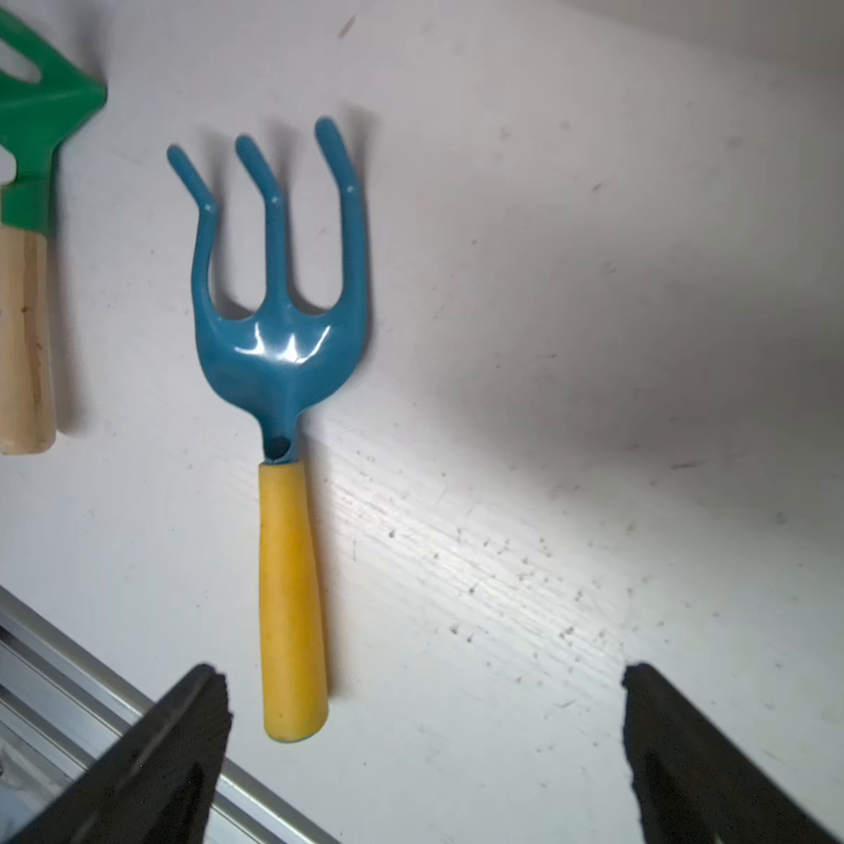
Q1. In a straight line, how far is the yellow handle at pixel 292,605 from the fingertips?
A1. 10.0 centimeters

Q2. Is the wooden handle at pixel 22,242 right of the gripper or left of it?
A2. left

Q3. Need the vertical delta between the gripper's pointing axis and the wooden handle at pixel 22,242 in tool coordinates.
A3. up 6.1 centimeters

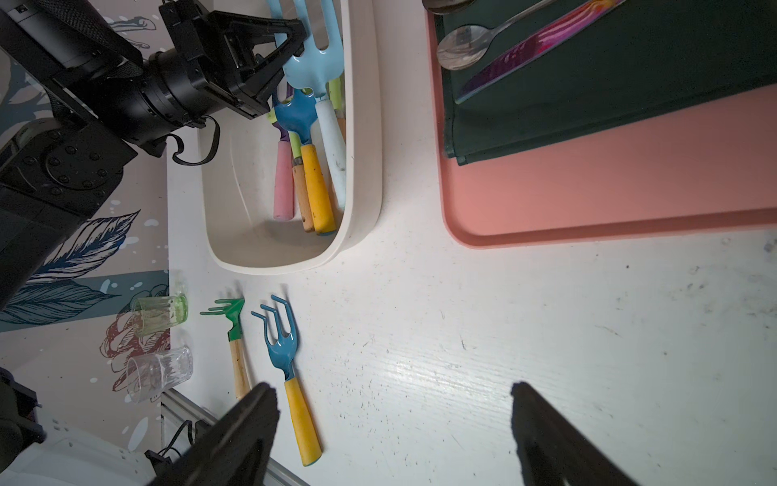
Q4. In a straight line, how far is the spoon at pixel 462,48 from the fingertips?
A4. 25.9 centimeters

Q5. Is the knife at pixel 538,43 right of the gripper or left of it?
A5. right

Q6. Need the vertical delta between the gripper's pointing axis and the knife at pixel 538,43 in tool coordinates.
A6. up 12.1 centimeters

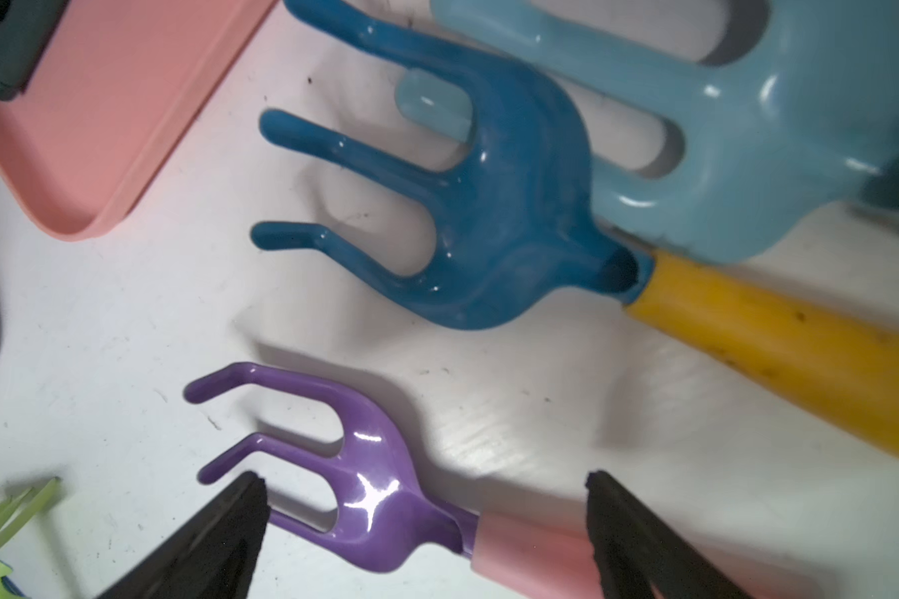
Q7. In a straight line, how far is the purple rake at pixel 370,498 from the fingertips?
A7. 4.7 centimeters

